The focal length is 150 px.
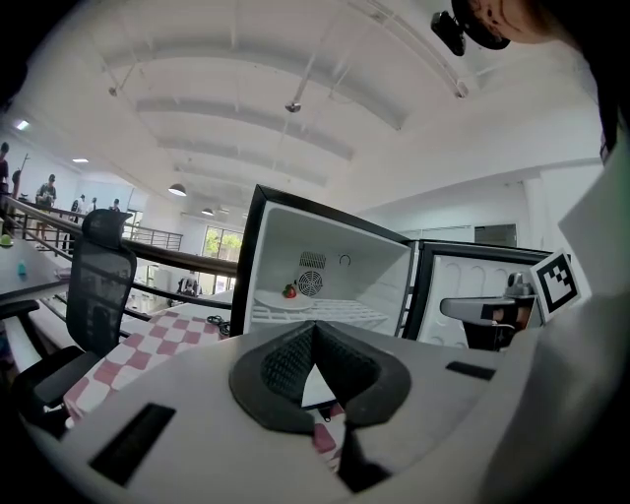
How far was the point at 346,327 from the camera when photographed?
0.308ft

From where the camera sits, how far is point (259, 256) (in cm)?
21.3

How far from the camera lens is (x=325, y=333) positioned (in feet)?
0.300

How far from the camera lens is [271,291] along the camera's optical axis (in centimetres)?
40.4

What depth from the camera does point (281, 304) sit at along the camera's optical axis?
318 mm

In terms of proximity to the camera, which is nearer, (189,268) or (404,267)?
(404,267)

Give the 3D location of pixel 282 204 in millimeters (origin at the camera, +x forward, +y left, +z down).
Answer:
(223, 51, -72)

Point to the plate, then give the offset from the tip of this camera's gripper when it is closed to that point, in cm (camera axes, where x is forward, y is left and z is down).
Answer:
(280, 300), offset (23.3, 9.1, 6.8)

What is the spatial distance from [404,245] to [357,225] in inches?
6.42

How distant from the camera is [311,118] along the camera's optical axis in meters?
2.316

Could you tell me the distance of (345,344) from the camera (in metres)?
0.074

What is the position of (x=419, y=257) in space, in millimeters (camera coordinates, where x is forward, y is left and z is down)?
(329, -265, 17)

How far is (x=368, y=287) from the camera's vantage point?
0.466m

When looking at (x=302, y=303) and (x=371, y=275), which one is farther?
(x=371, y=275)

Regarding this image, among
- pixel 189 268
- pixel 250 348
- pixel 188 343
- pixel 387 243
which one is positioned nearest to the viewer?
pixel 250 348

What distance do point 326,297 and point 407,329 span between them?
10.39 inches

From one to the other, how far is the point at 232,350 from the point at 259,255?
0.164 metres

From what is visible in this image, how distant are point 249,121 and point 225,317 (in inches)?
136.54
